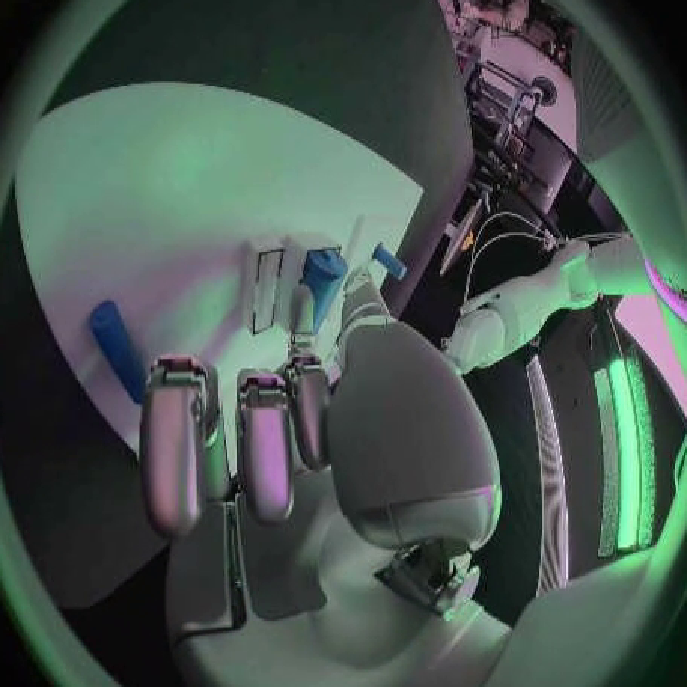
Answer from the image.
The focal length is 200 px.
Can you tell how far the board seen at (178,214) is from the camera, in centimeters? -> 6.8 centimeters.
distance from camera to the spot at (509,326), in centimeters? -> 30.7 centimeters.
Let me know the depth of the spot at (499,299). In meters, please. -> 0.328 meters.
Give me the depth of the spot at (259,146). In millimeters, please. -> 81 millimeters.
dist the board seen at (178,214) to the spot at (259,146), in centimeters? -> 4.9 centimeters.
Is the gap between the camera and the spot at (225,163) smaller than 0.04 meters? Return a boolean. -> False
